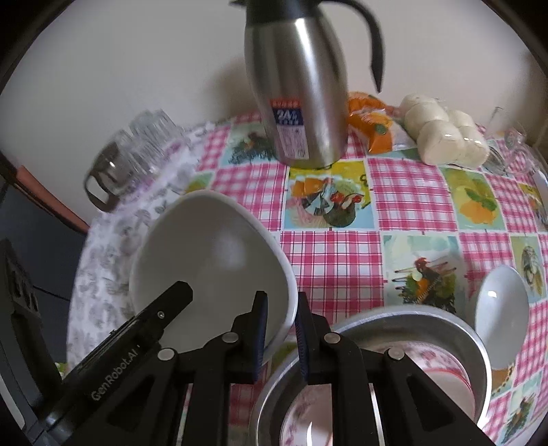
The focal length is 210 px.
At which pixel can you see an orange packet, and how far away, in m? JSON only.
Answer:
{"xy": [373, 124], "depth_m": 0.253}

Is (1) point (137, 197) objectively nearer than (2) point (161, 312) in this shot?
No

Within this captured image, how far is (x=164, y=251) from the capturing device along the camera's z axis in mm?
139

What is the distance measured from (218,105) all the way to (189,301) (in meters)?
0.441

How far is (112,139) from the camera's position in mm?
358

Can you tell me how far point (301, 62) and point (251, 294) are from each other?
0.230 metres

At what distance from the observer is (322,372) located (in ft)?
0.211

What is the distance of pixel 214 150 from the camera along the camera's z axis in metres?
0.362

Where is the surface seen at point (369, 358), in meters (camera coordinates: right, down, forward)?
(0.036, 0.046, 0.068)

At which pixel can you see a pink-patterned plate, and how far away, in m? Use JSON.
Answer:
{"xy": [438, 364], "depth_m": 0.121}

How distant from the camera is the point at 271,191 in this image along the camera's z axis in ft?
0.945

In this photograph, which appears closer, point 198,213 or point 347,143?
point 198,213

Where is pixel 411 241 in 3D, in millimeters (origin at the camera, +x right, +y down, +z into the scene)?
(163, -1, 219)

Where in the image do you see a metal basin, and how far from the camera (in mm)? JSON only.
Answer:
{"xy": [403, 319], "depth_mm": 139}

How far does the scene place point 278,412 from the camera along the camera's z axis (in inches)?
5.22

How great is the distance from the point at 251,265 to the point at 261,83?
0.199 meters

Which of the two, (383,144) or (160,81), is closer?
(383,144)

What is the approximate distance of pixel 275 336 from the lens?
3.76 inches

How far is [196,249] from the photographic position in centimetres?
15.6

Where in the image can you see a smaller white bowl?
(499, 305)

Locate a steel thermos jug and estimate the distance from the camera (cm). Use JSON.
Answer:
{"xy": [301, 86], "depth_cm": 18.1}

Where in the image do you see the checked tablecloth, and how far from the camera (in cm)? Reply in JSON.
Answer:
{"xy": [410, 199], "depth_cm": 23.7}

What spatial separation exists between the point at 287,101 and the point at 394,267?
22.3 centimetres
